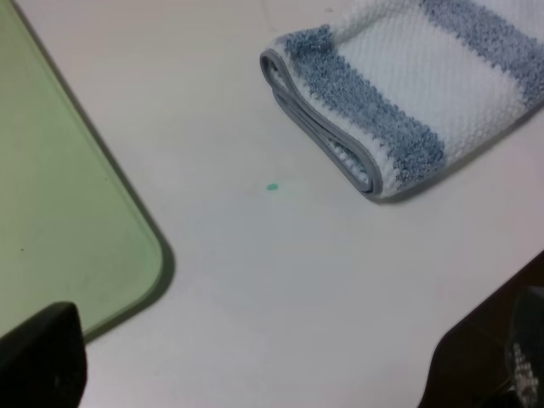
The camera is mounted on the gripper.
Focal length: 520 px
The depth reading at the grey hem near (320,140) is 0.427 m.
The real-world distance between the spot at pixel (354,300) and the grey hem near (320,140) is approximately 0.137 m.
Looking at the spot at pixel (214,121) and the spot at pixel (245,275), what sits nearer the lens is the spot at pixel (245,275).
